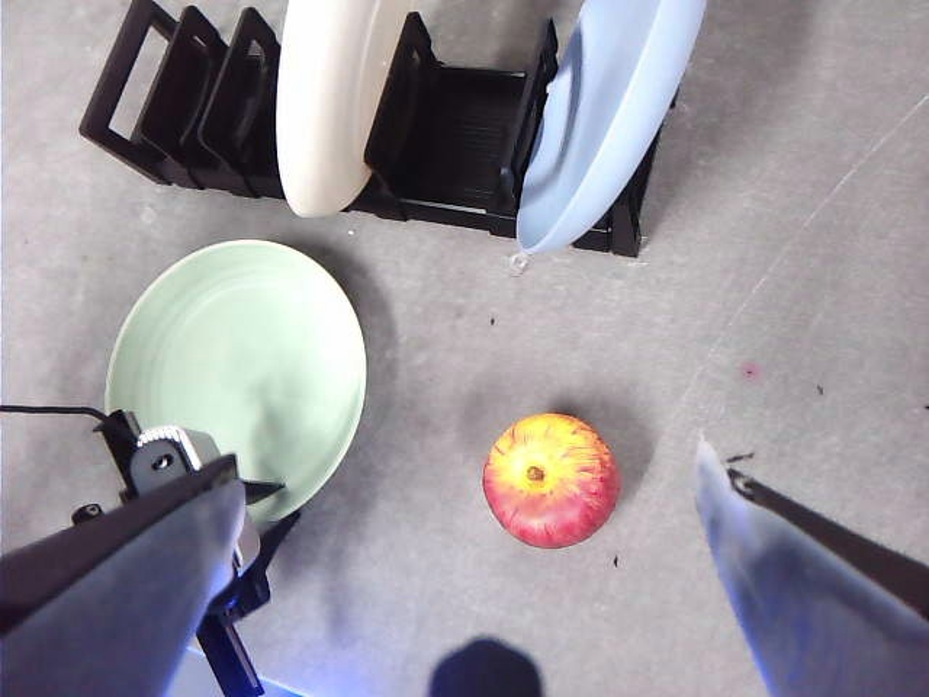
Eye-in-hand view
For the gripper to line up with the plate rack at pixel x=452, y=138, what vertical move in the gripper frame is needed? -> up: 4.2 centimeters
pointing at the apple: required horizontal and vertical move -> right: 3.9 centimeters / down: 11.2 centimeters
Is the green plate at pixel x=234, y=365 left or right of the gripper, and by how much? -> left: 17.5 centimeters
Lateral offset, tool tip to the blue plate at pixel x=610, y=118? -> right: 5.7 centimeters
What is the two-direction offset between the gripper axis and the cream-white plate at pixel x=327, y=102? -> left: 7.2 centimeters / up: 6.8 centimeters
Do we move right or left to line up with the plate rack? -> left
How far ahead of the fingertips is the green plate at pixel x=234, y=365, measured along the gripper's pointing direction? -> approximately 32.4 centimeters
By how much should the gripper move forward to bring its tips level with the apple? -> approximately 17.0 centimeters
